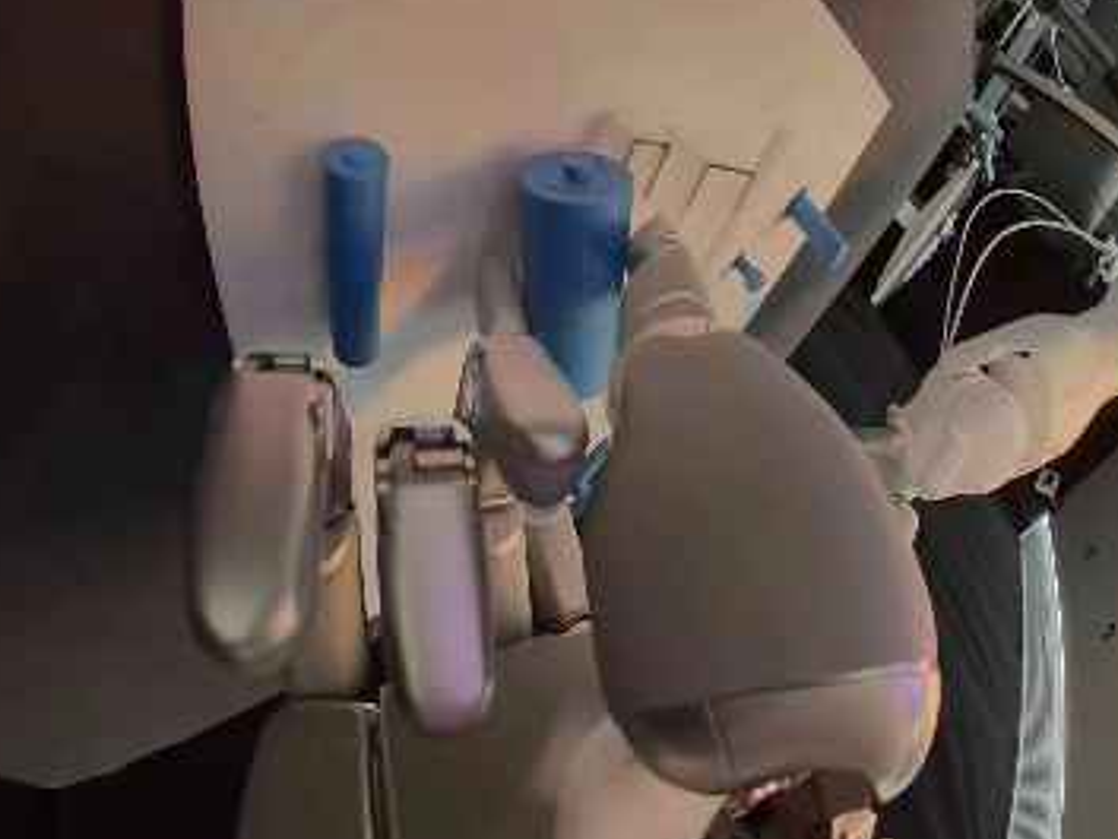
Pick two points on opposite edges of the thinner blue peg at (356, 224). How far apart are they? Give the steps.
Actual size ≈ 4.7 cm
Opposite edges: (356, 137), (356, 365)
Apparent size = 365 - 137 = 228 px
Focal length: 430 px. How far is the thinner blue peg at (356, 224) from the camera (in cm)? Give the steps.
Distance from the camera = focal length · actual size / apparent size = 430 · 4.7 / 228 = 8.9 cm
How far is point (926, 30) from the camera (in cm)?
22.2
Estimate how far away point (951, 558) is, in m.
1.44
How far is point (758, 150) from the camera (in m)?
0.19
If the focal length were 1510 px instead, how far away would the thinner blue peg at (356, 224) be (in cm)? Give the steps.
Distance from the camera = focal length · actual size / apparent size = 1510 · 4.7 / 228 = 31.1 cm
